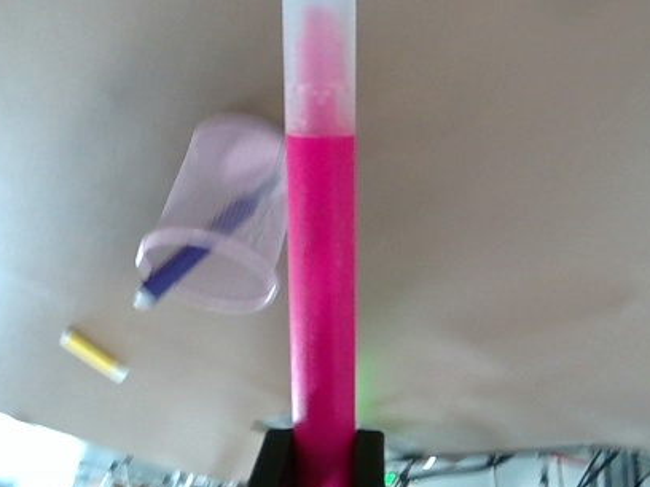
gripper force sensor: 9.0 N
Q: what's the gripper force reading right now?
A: 9.0 N
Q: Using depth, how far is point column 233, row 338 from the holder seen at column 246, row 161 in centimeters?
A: 36.8 centimeters
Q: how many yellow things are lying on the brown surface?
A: One
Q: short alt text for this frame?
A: Gripper holding a pink marker near a tipped cup
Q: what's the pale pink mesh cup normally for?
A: Holding pens
